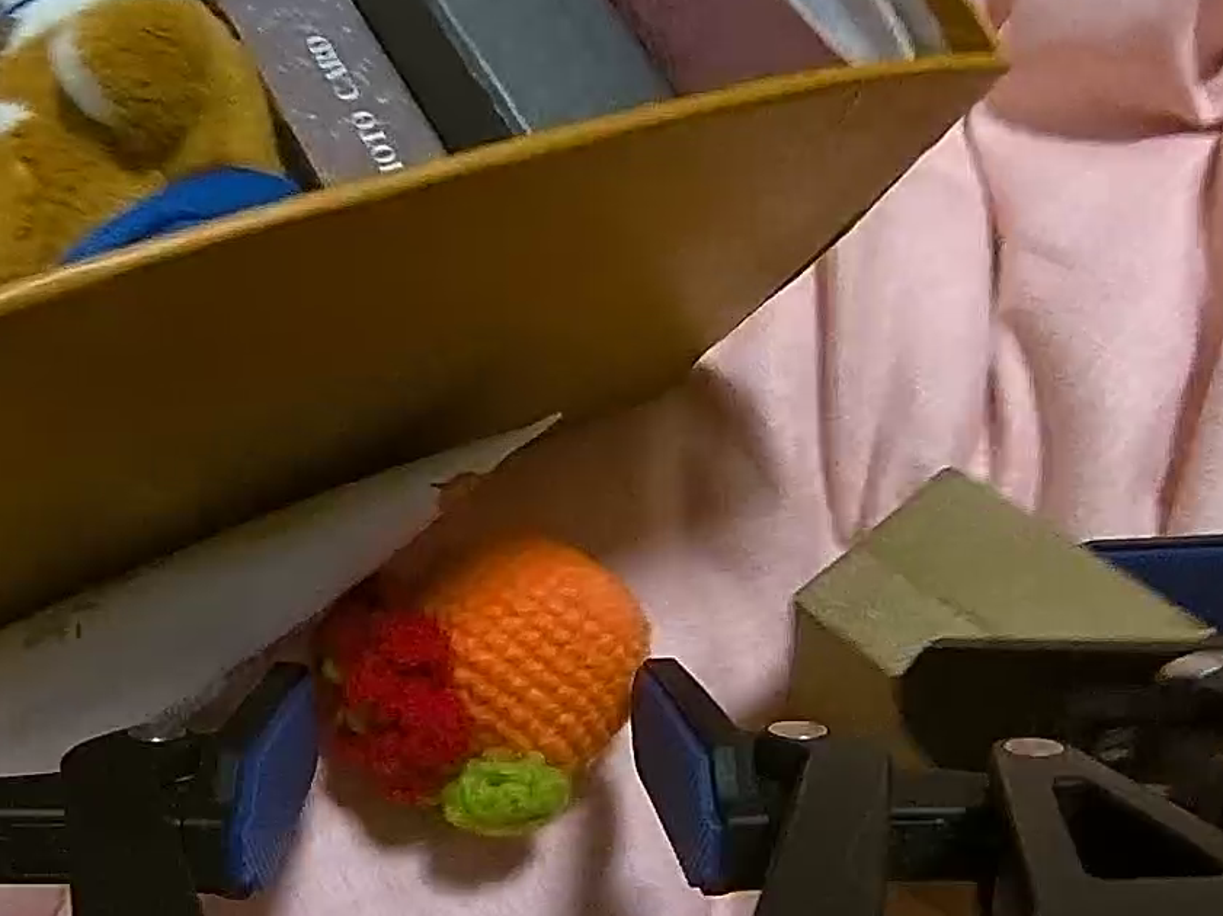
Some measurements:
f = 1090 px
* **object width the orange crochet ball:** 0.031 m
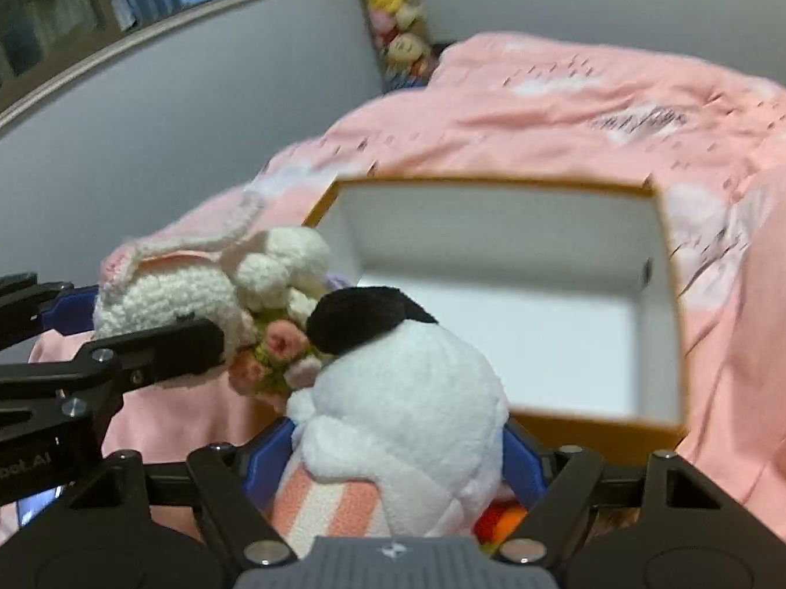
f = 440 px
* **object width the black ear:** 0.016 m
